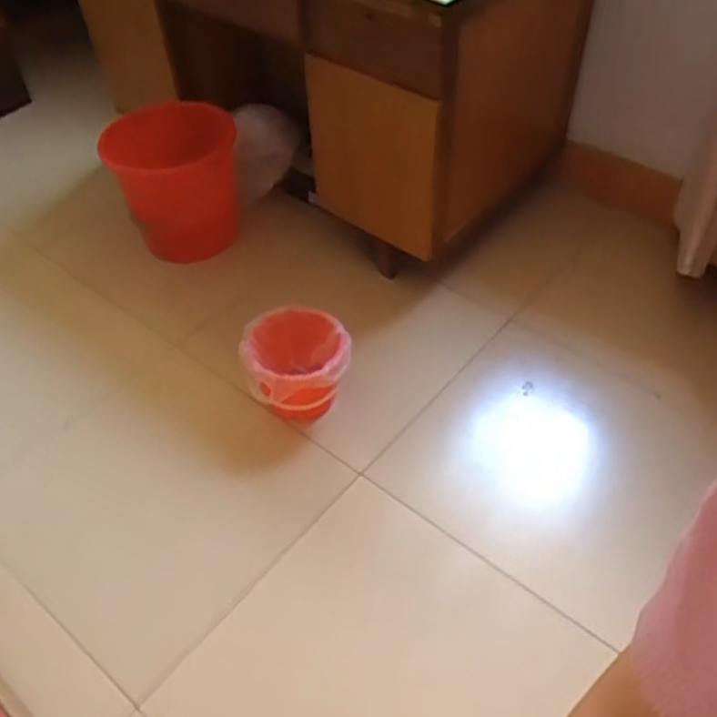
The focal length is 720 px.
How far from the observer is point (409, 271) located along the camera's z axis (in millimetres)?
1842

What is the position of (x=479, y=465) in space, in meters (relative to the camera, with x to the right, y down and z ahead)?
(0.286, 0.252, 1.684)

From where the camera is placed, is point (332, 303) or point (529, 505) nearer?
point (529, 505)

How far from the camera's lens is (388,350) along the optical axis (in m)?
1.70

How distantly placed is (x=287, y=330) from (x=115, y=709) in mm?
818

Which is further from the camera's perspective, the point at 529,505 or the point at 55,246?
the point at 55,246

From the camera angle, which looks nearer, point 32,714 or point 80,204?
point 32,714

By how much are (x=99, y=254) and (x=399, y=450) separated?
39.52 inches

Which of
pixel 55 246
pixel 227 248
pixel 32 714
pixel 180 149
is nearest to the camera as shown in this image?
pixel 32 714

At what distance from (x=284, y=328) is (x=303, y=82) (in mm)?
540

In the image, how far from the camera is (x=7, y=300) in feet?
6.71

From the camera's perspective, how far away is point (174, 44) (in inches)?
70.75

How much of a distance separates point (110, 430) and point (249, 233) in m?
0.61

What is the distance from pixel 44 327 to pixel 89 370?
0.16 meters

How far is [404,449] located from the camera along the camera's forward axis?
65.80 inches

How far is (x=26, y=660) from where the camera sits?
4.254 feet

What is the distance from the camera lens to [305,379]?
1.51m

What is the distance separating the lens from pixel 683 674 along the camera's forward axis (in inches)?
10.71

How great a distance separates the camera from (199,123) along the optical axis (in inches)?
64.01

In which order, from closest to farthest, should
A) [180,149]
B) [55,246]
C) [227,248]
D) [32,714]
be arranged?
[32,714] → [180,149] → [227,248] → [55,246]

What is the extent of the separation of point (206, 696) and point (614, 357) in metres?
1.18

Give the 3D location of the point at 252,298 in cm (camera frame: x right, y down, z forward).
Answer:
(-27.6, -15.5, 186.1)

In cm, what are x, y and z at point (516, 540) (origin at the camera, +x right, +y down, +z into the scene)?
(36.6, 42.3, 165.8)
